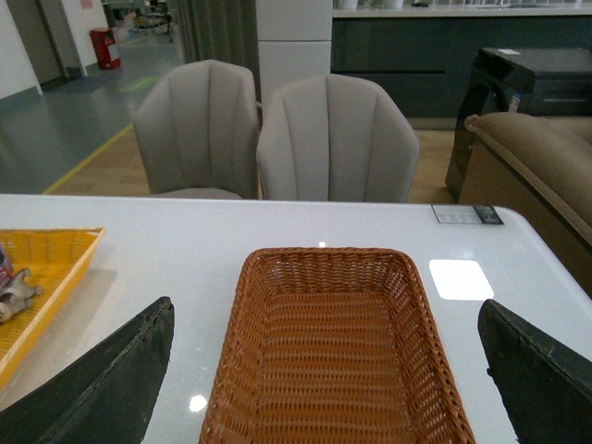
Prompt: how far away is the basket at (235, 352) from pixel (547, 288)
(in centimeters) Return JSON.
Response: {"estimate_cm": 52.5}

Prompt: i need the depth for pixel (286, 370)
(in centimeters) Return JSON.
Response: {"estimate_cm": 44.7}

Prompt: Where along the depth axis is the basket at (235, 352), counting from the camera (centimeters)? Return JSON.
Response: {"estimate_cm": 41.2}

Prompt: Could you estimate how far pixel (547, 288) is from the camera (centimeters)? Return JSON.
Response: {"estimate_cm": 60.7}

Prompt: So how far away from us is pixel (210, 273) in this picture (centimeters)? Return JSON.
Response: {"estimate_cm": 61.8}

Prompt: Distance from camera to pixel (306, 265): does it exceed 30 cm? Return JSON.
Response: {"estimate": true}

